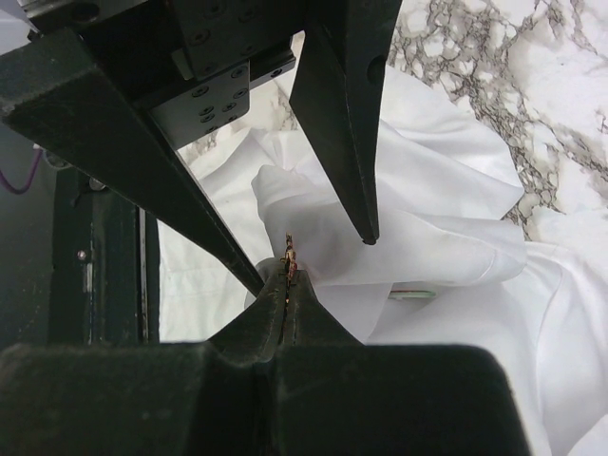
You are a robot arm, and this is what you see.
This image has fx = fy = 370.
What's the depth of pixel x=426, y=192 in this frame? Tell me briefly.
36.6 centimetres.
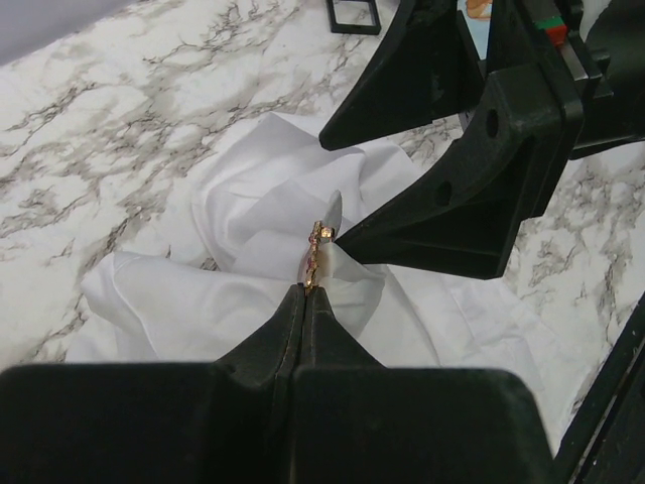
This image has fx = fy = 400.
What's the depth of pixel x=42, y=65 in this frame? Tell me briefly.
43.8 centimetres.
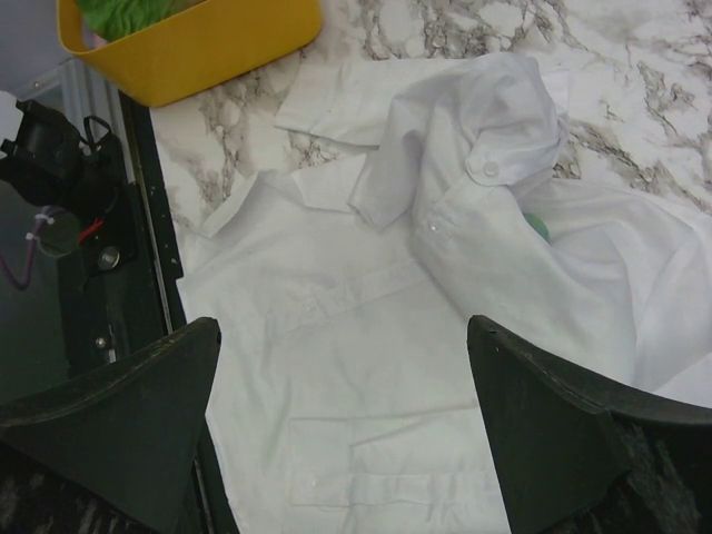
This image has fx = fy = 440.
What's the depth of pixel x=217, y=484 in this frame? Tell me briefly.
41.3 centimetres.
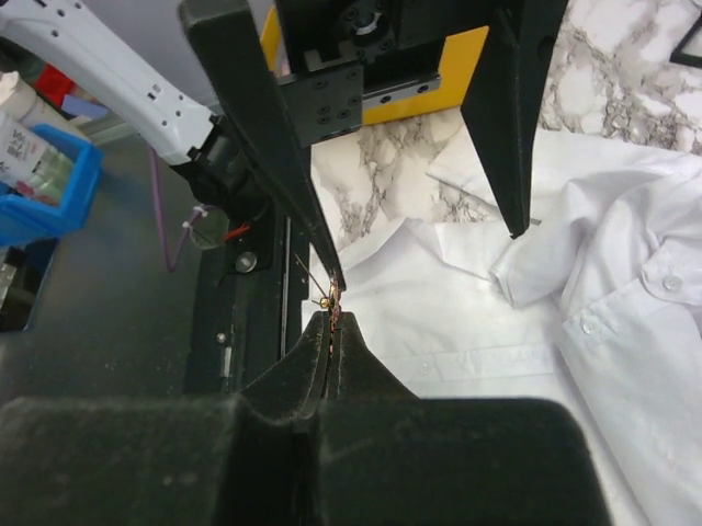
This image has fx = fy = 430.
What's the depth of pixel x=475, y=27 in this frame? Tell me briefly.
17.7 centimetres.
